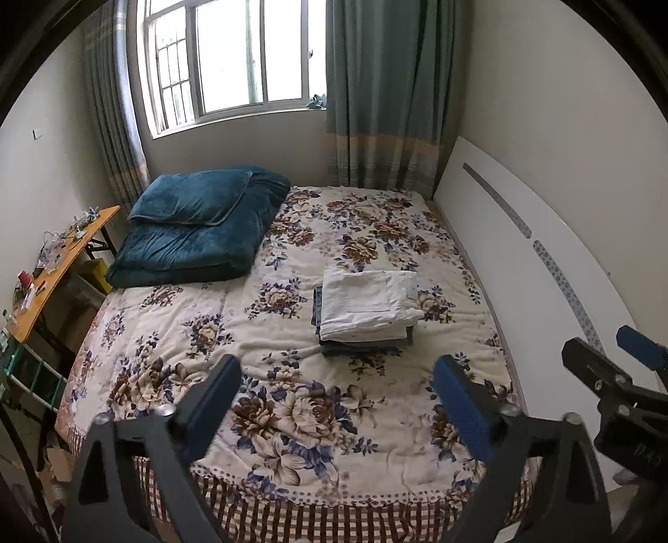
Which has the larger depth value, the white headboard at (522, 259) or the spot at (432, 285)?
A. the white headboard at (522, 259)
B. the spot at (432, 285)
B. the spot at (432, 285)
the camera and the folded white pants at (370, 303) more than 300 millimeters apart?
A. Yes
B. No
A. Yes
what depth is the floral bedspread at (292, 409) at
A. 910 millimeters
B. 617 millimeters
B. 617 millimeters
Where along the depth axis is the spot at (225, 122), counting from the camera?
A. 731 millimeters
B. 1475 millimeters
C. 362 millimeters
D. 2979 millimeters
B. 1475 millimeters
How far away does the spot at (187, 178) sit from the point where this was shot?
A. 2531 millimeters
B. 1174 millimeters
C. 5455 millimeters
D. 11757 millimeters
B. 1174 millimeters
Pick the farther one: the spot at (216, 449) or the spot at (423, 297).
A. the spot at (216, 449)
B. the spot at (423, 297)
B. the spot at (423, 297)
